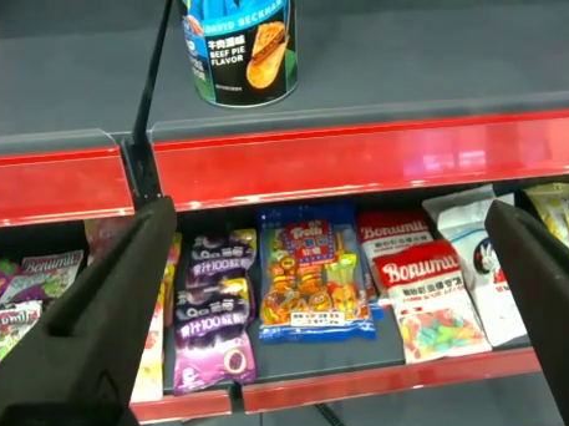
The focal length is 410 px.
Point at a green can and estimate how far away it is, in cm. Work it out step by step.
Position in the image: (238, 50)
Endpoints: (188, 54), (296, 54)
Size in pixels = 296 − 188 = 108 px
Real size ≈ 6.1 cm
Distance = focal length × real size ÷ size in pixels = 410 × 6.1 ÷ 108 = 23.2 cm
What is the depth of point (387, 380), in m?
0.565
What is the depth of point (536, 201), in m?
0.726
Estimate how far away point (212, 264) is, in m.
0.642
